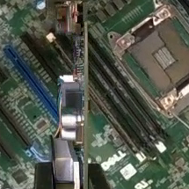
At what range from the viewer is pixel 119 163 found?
1.142 ft

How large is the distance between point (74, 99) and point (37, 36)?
0.195 meters

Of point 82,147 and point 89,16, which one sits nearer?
point 82,147

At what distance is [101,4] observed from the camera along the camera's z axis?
33.2 centimetres

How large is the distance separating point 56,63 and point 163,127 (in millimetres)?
120

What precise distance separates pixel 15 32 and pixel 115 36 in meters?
0.097

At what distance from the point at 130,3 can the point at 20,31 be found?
4.31 inches

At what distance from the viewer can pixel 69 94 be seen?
14.8 centimetres

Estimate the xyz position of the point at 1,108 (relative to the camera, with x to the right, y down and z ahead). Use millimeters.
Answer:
(-87, 13, 319)

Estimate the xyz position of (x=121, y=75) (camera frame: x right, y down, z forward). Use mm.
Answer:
(25, -18, 337)

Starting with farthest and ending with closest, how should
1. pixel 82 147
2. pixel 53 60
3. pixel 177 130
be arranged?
pixel 177 130
pixel 53 60
pixel 82 147

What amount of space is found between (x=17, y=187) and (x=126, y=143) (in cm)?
11.3

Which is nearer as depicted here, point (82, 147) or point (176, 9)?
point (82, 147)

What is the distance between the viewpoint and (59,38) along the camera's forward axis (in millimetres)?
321

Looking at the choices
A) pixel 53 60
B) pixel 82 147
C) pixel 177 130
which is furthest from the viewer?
pixel 177 130

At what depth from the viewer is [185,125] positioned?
0.357 m

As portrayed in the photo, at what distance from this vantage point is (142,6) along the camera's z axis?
1.112 ft

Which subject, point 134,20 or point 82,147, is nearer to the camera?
point 82,147

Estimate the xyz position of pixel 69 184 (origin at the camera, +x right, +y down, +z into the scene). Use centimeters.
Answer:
(-1.0, 3.4, 13.4)

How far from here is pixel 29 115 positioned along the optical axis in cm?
33.3

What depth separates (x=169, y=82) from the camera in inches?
13.57

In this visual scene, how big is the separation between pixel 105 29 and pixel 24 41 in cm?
8.0

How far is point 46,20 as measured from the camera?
1.076 ft
